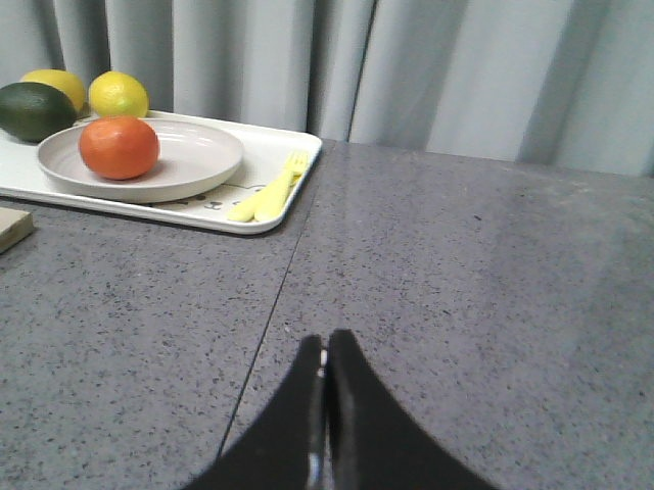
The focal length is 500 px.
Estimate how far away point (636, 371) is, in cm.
31.6
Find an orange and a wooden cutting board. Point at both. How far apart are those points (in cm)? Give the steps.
Orange: pixel (119, 147), depth: about 47.8 cm
Wooden cutting board: pixel (16, 225), depth: about 39.9 cm
Difference across the image: about 8.9 cm
Depth difference = 47.8 - 39.9 = 7.9 cm
Straight-line distance = sqrt(difference across the image^2 + depth difference^2) = sqrt(8.9^2 + 7.9^2) = 11.9 cm
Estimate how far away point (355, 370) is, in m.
0.094
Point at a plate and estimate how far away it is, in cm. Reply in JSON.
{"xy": [200, 155], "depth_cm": 59.1}
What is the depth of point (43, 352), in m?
0.294
